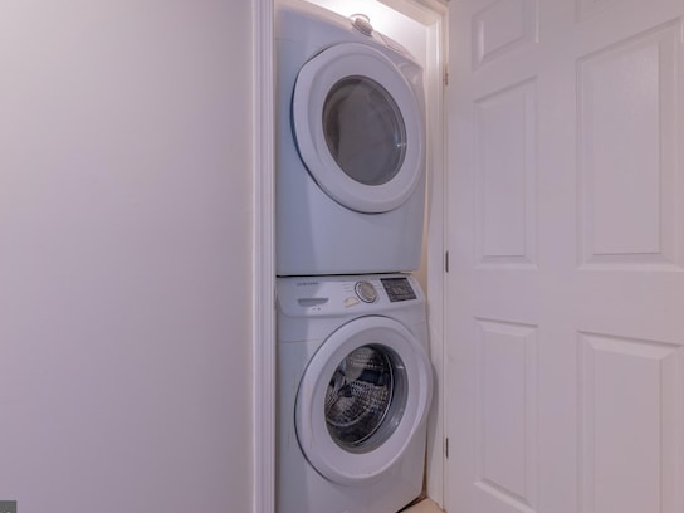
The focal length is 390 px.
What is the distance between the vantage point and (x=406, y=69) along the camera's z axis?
1518 millimetres

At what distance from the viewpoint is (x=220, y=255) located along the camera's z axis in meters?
1.01

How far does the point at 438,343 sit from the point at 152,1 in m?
1.40

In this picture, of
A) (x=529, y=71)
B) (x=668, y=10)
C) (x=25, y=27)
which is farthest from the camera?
(x=529, y=71)

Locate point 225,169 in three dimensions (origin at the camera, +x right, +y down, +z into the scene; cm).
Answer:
(-31, -23, 102)

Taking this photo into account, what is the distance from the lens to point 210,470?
100 cm

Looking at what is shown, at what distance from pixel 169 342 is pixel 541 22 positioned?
1408 mm

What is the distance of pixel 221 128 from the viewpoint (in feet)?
3.34

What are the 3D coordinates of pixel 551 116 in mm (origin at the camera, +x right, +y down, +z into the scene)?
(620, -416, 1184)

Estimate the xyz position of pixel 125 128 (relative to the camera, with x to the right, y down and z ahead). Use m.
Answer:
(-0.49, -0.29, 0.88)

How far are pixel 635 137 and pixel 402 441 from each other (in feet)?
3.81

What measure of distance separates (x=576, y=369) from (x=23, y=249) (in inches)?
54.6

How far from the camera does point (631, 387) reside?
1.01 m

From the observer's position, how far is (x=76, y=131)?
0.82 meters

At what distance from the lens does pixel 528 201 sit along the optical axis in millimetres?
1244

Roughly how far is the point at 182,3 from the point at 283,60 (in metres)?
0.33

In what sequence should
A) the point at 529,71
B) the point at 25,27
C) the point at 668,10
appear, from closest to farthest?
the point at 25,27 < the point at 668,10 < the point at 529,71

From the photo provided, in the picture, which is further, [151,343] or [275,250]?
[275,250]

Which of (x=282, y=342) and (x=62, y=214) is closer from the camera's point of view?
(x=62, y=214)

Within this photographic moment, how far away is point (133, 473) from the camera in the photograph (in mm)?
889

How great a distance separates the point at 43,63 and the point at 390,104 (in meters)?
1.06

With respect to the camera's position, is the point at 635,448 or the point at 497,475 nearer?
the point at 635,448

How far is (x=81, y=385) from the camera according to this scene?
83cm
